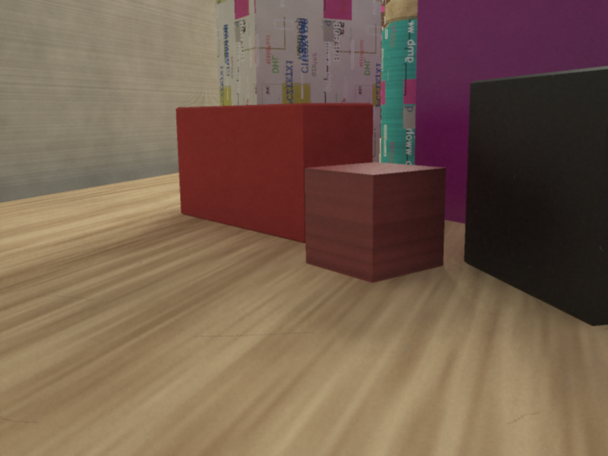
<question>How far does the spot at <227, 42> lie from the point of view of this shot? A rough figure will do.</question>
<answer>0.41 m.</answer>
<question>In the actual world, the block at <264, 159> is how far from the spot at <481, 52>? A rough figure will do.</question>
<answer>0.12 m.</answer>
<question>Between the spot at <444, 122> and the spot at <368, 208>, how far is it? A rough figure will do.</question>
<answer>0.13 m.</answer>
